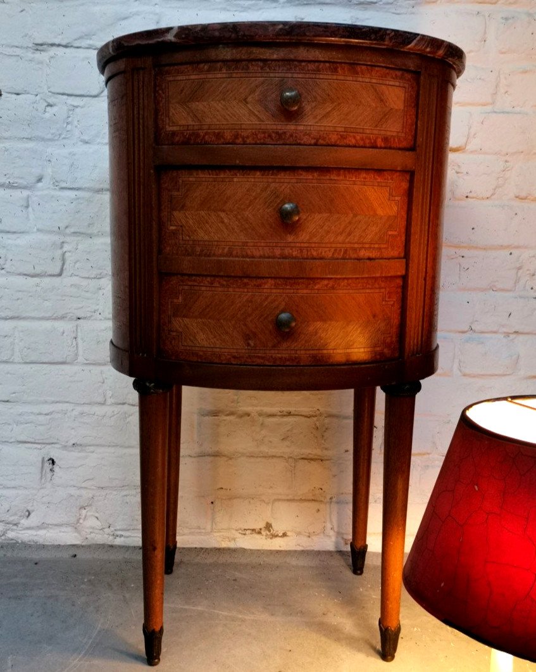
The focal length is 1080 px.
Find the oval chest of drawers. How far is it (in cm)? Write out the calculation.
Location: (276, 239)
Endpoints: (154, 662), (281, 28)
Size in pixels = √((281 - 154)² + (662 - 28)²) = 647 px
Actual size ≈ 72.7 cm
Distance = focal length × actual size / size in pixels = 1080 × 72.7 / 647 = 121.4 cm
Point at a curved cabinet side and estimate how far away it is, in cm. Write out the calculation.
Location: (119, 214)
Endpoints: (117, 75), (123, 372)
Size in pixels = √((123 - 117)² + (372 - 75)²) = 297 px
Actual size ≈ 34.7 cm
Distance = focal length × actual size / size in pixels = 1080 × 34.7 / 297 = 126.2 cm
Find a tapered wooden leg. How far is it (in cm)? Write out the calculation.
Location: (152, 508)
Endpoints: (152, 383), (154, 663)
Size in pixels = √((154 - 152)² + (663 - 383)²) = 280 px
Actual size ≈ 34.1 cm
Distance = focal length × actual size / size in pixels = 1080 × 34.1 / 280 = 131.5 cm
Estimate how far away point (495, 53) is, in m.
1.558
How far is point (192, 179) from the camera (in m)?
1.208
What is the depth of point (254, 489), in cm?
168.7
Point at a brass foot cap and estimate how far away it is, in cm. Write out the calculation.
Location: (389, 641)
Endpoints: (388, 662), (389, 627)
Size in pixels = √((389 - 388)² + (662 - 627)²) = 35 px
Actual size ≈ 4.4 cm
Distance = focal length × actual size / size in pixels = 1080 × 4.4 / 35 = 135.8 cm
